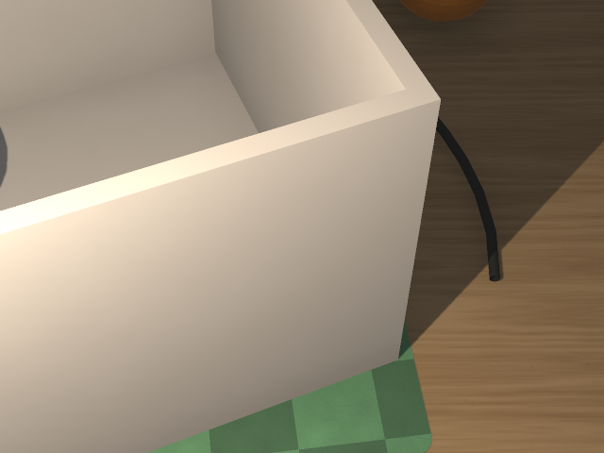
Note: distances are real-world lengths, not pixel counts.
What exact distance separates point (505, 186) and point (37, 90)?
0.335m

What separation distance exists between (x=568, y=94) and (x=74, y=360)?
436 mm

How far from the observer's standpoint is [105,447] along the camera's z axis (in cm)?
55.3

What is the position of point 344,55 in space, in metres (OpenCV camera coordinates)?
(0.021, -0.084, 0.504)

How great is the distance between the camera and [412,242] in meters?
0.520

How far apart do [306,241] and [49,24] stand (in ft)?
1.007

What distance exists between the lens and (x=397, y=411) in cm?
59.4

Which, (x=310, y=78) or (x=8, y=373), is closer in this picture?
(x=8, y=373)

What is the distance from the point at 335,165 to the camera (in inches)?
17.56

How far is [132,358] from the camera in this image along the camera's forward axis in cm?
49.7

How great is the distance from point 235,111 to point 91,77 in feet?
0.354

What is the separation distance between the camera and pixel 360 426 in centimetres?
58.8

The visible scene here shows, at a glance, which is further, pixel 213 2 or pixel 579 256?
pixel 213 2

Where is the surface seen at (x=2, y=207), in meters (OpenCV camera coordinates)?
(-0.198, -0.013, 0.679)

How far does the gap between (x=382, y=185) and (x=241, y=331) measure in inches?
4.31

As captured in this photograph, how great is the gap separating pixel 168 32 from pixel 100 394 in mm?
319

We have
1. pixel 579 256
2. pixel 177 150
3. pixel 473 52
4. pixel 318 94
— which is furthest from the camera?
pixel 473 52

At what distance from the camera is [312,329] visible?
1.794 ft

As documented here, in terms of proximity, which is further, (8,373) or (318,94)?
(318,94)

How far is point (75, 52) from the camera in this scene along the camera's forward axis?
0.719m

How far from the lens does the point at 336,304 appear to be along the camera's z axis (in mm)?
536

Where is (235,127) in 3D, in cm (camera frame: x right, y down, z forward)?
(-4.7, -6.9, 72.4)

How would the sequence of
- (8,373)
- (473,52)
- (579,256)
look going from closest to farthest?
(8,373)
(579,256)
(473,52)
